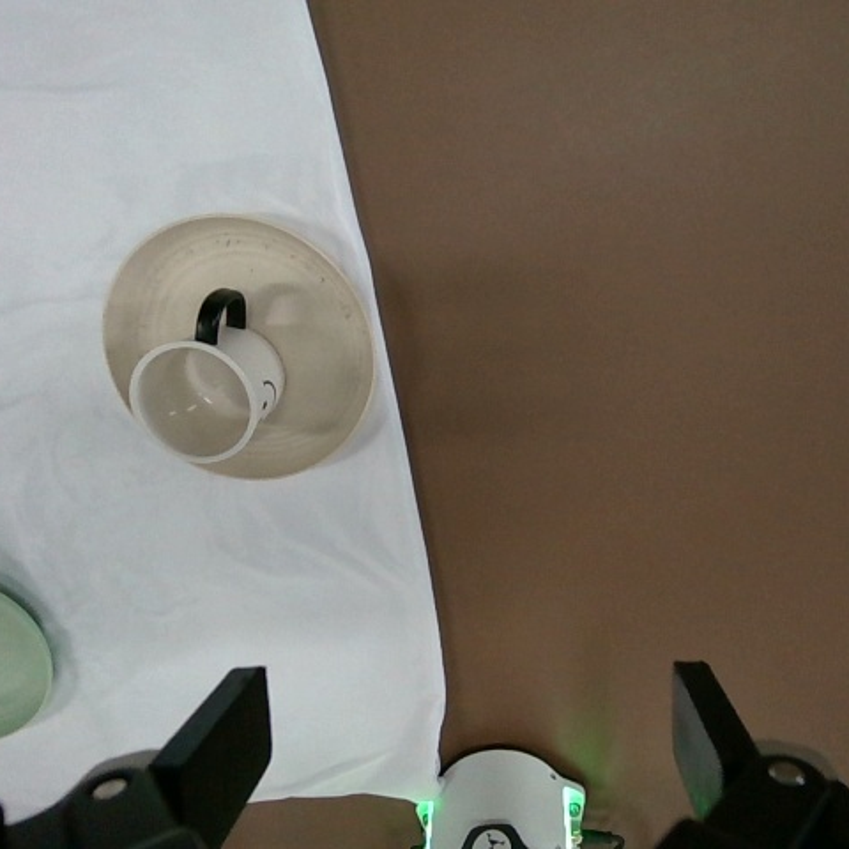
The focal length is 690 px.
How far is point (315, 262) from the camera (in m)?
0.536
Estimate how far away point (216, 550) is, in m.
0.616
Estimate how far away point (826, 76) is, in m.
0.503
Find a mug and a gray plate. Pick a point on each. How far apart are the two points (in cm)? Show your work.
Mug: pixel (206, 402), depth: about 56.7 cm
Gray plate: pixel (322, 336), depth: about 55.5 cm
Difference in the image plane: about 11.4 cm
Depth difference = 56.7 - 55.5 = 1.2 cm
Total distance = sqrt(difference in the image plane^2 + depth difference^2) = sqrt(11.4^2 + 1.2^2) = 11.5 cm
